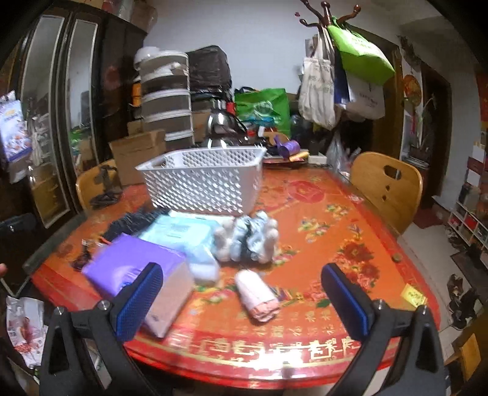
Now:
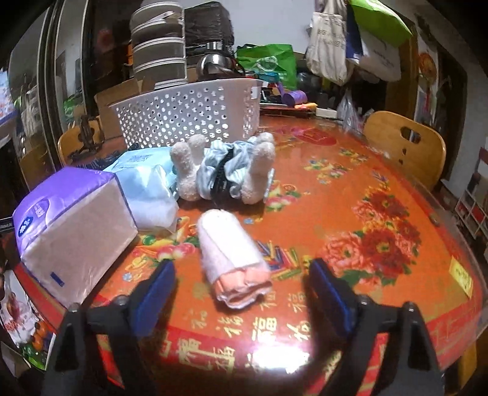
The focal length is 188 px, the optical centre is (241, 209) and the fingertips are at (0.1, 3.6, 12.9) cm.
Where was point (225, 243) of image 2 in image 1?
[255, 290]
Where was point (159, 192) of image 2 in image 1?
[207, 259]
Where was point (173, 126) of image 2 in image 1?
[197, 195]
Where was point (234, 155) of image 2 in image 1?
[252, 233]
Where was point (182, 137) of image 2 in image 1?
[204, 204]
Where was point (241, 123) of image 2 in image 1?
[251, 195]
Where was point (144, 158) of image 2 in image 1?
[185, 229]
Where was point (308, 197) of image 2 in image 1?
[300, 254]
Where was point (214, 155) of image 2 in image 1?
[240, 233]
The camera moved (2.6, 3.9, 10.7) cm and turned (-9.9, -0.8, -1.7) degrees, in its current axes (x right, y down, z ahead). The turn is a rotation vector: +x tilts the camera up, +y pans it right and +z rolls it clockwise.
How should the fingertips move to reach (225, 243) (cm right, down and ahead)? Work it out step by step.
Match in image 1: (255, 290)
Lens distortion: small
Corrected for the turn = (255, 290) rotated by (9.9, 0.8, 1.7) degrees = (255, 254)
Shift in x = 255 - 225 = 30 px
Pixels from centre = 255 - 241 = 14 px
Depth = (focal length × move right - pixels from centre × move ahead) / shift = (188 × 2.6 - 14 × 10.7) / 30 = (488.8 - 149.8) / 30 = 339 / 30 = 11.3 cm
Right of the camera = (x - centre x) × depth / focal length = (225 - 241) × 11.3 / 188 = -1.0 cm
Down from the camera = (y - centre y) × depth / focal length = (243 - 209) × 11.3 / 188 = 2.0 cm
Offset = (right, down, depth) - fingertips = (-1.0, 2.0, 11.3) - (0.1, 3.6, 12.9) = (-1.1, -1.6, -1.6) cm
Between the fingers? no
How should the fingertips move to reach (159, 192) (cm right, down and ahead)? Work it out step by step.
Match in image 1: (207, 259)
Lens distortion: small
Corrected for the turn = (207, 259) rotated by (9.9, 0.8, 1.7) degrees = (210, 224)
Shift in x = 210 - 159 = 51 px
Pixels from centre = 210 - 241 = -31 px
Depth = (focal length × move right - pixels from centre × move ahead) / shift = (188 × 2.6 - (-31) × 10.7) / 51 = (488.8 - (-331.7)) / 51 = 820.5 / 51 = 16.1 cm
Right of the camera ≈ -7.6 cm
Down from the camera ≈ -1.5 cm
Offset = (right, down, depth) - fingertips = (-7.6, -1.5, 16.1) - (0.1, 3.6, 12.9) = (-7.7, -5.1, 3.2) cm
Between the fingers? no
